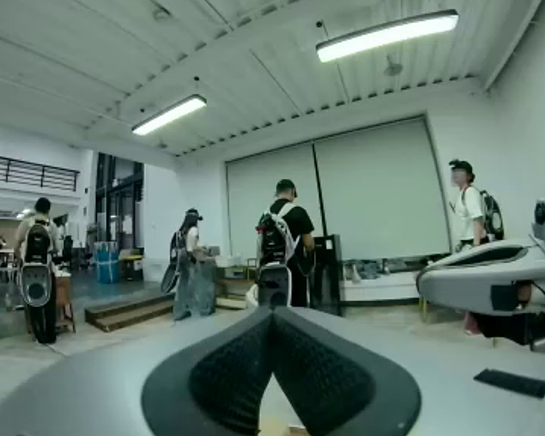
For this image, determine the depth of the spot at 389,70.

Measured from the camera, the spot at 389,70 is 2.49 m away.

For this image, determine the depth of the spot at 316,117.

Measured from the camera, the spot at 316,117 is 3.49 m away.

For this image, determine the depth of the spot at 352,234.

Measured from the camera, the spot at 352,234 is 3.48 m away.

